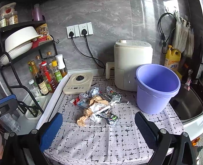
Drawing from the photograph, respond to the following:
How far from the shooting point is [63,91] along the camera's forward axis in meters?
0.52

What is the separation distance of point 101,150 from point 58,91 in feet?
1.44

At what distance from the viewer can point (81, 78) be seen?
2.004 ft

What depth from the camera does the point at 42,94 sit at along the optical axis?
1.745 ft

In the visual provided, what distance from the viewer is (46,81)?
0.52 meters

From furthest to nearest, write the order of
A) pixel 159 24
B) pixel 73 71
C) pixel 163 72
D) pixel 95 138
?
pixel 73 71 → pixel 159 24 → pixel 163 72 → pixel 95 138

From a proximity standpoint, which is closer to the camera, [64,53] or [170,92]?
[170,92]

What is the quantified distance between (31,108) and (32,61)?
0.893ft

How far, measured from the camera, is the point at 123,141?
279 mm

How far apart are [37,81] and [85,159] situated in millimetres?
514

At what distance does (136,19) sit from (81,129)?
69.6cm

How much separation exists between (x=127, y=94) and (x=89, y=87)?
0.22m

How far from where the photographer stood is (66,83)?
59.2 cm

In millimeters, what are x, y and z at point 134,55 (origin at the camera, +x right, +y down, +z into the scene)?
(146, -123, 380)

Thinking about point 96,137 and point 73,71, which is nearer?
point 96,137

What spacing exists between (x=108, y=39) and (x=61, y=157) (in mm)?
682

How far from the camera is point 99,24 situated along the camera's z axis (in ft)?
1.66

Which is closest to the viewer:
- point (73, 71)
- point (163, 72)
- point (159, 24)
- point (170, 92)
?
point (170, 92)

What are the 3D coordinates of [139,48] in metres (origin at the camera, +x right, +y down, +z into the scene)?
(0.168, -0.150, 0.360)

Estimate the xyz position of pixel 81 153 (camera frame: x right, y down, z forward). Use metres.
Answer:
(-0.069, 0.251, 0.247)

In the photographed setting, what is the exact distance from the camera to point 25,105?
0.29 m

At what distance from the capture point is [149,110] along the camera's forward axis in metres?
0.34

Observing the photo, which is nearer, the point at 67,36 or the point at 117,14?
the point at 117,14
